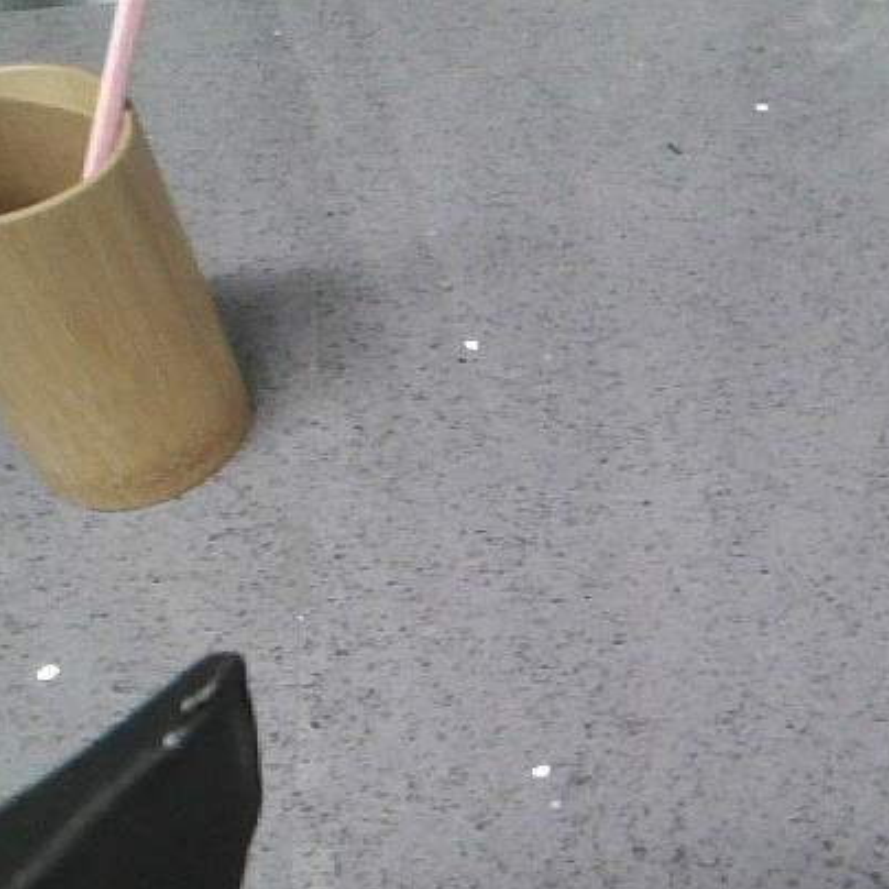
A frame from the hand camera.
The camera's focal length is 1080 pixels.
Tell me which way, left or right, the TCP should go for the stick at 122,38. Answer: left
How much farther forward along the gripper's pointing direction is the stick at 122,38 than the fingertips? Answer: approximately 225 mm
